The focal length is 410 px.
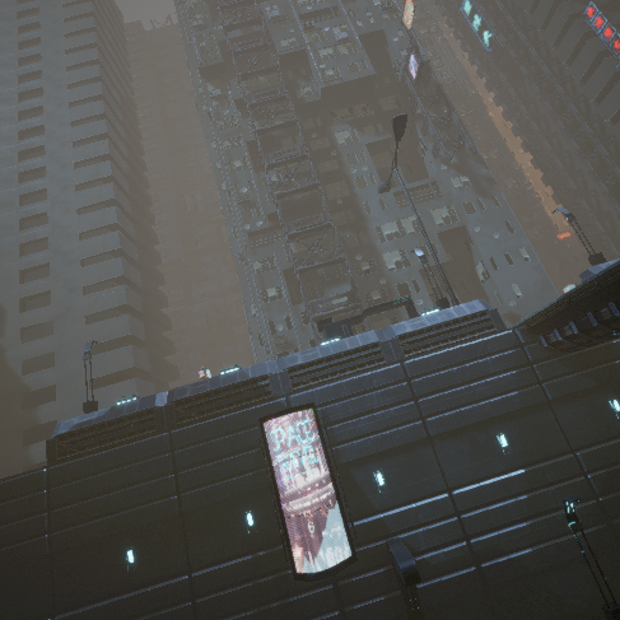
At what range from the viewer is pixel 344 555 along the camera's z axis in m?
18.7

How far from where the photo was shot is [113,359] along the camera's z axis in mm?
36188

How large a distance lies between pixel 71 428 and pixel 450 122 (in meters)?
40.1

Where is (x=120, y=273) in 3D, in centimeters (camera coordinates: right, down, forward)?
(-1821, -367, 3859)

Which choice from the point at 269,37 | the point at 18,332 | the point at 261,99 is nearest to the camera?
the point at 18,332

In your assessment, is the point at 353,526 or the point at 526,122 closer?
the point at 353,526

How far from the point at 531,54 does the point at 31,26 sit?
209ft

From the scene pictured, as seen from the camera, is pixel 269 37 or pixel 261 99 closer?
pixel 261 99

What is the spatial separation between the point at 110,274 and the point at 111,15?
160ft

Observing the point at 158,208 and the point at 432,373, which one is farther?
the point at 158,208

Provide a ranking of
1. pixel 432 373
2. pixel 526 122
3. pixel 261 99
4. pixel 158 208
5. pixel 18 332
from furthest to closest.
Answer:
1. pixel 158 208
2. pixel 526 122
3. pixel 261 99
4. pixel 18 332
5. pixel 432 373

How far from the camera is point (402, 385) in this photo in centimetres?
2054

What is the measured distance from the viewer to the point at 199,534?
19331mm

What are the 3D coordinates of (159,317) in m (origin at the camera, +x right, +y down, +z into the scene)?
(-16.92, 0.68, 45.77)

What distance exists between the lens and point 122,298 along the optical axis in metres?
37.8

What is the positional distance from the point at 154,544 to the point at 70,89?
164ft

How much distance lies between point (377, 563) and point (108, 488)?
12611mm

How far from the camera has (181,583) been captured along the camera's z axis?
18636 millimetres

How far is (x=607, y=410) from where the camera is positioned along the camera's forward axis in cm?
2000

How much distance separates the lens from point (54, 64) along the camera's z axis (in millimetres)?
47084

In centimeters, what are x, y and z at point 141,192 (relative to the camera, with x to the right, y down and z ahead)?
(-2179, -1529, 5116)

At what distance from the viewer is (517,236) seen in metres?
37.9

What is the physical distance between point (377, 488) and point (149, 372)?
2696cm
